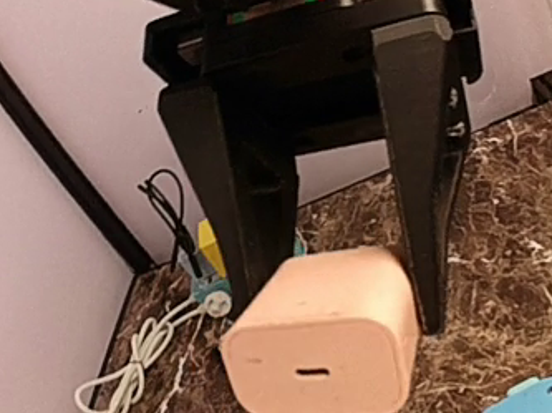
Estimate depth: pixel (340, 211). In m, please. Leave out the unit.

0.78

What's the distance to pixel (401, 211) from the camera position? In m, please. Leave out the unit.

0.14

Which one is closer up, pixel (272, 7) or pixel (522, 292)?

pixel (272, 7)

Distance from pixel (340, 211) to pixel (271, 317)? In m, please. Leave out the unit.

0.66

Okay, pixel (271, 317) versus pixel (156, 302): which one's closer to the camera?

pixel (271, 317)

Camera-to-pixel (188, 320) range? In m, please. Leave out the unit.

0.77

